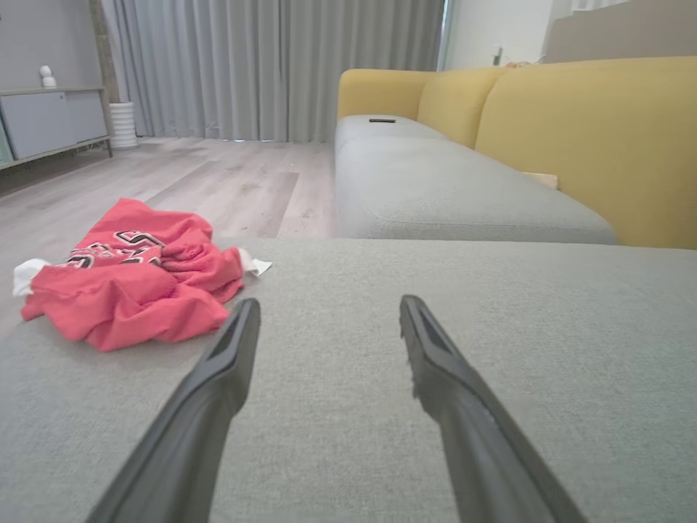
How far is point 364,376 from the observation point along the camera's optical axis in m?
0.26

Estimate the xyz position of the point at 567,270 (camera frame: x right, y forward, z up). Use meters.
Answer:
(0.263, 0.438, -0.011)

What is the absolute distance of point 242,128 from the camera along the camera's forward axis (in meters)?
3.71

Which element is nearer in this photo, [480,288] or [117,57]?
[480,288]

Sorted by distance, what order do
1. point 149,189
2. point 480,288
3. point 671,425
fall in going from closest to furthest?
1. point 671,425
2. point 480,288
3. point 149,189

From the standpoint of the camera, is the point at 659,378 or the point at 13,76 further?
the point at 13,76

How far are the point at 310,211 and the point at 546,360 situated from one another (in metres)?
1.58

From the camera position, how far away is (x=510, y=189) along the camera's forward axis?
868 mm

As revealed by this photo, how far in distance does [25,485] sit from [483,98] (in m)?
1.91

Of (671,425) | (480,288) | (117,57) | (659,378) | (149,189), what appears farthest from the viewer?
(117,57)

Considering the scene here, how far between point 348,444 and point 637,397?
8.60 inches

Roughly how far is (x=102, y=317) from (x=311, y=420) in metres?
0.18

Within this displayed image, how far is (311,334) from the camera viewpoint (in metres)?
0.30

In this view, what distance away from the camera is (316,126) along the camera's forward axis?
147.94 inches

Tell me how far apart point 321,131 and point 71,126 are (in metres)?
2.25

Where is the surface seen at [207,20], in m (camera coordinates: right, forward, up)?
(-1.331, 3.296, 2.274)

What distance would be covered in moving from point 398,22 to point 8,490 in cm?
406.0

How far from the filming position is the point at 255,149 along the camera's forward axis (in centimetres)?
325.1

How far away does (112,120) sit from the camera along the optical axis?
110.35 inches

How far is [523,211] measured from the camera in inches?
29.98

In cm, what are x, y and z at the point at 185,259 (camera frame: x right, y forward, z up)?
(-16.7, 35.3, 0.2)

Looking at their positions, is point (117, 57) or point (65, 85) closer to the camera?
point (65, 85)

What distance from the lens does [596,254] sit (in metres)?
0.50
